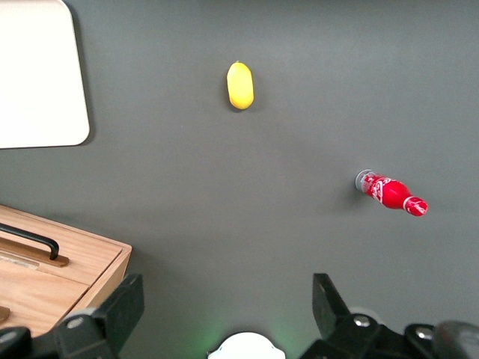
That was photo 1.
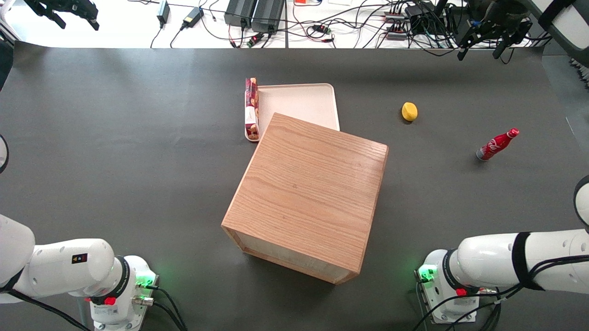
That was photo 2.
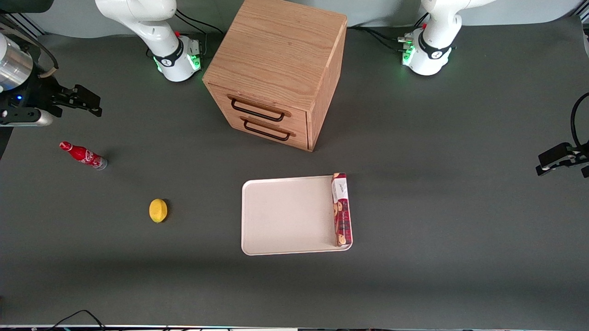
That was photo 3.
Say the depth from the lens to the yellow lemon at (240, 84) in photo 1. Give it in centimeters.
52.1
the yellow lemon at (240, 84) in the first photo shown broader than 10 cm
no
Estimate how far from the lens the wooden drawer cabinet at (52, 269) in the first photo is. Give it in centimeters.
46.7
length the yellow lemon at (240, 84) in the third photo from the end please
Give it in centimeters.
8.7
